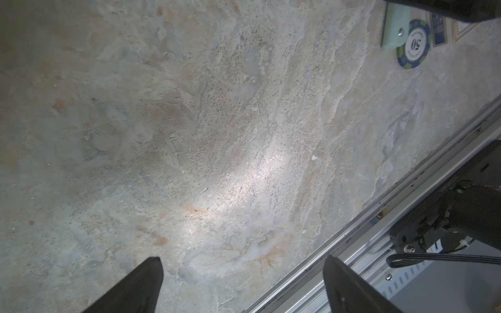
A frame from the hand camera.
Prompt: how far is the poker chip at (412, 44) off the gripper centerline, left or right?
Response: 167 millimetres to the right or so.

